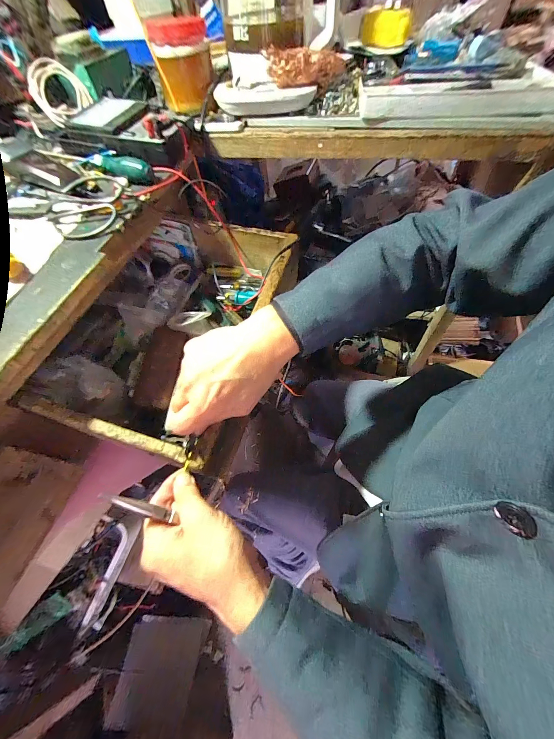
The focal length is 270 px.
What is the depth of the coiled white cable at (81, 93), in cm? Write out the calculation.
Edge pixels: (32, 61), (76, 114)
Real size ≈ 11.6 cm
Size in pixels = √((76 − 32)² + (114 − 61)²) = 69 px
Distance = focal length × real size ÷ size in pixels = 270 × 11.6 ÷ 69 = 45.4 cm
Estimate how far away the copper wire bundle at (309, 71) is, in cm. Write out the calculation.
Edge pixels: (267, 66), (346, 70)
Real size ≈ 12.2 cm
Size in pixels = √((346 − 267)² + (70 − 66)²) = 79 px
Distance = focal length × real size ÷ size in pixels = 270 × 12.2 ÷ 79 = 41.7 cm
